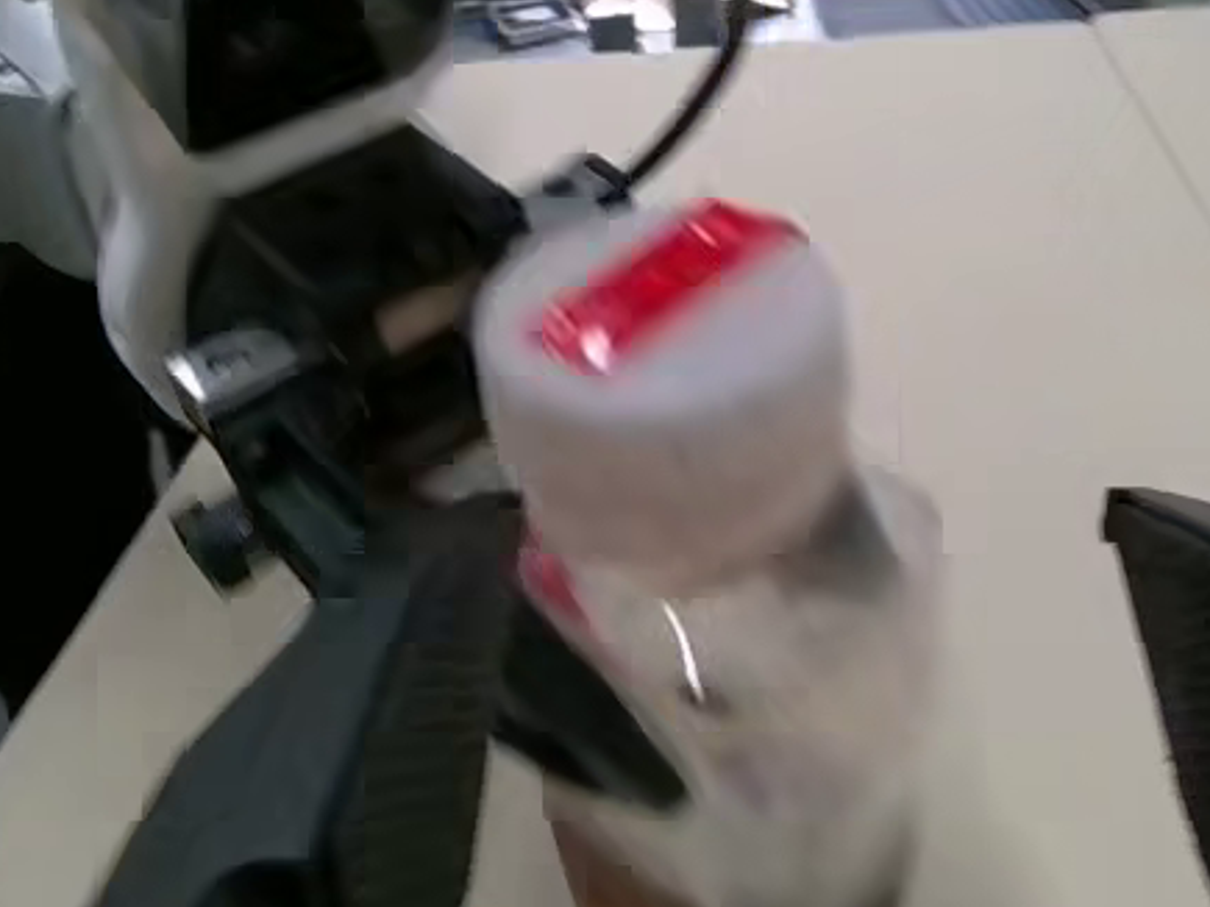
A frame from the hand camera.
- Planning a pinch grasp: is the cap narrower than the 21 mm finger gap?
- no
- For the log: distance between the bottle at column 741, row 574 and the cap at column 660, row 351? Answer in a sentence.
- I get 24 mm.
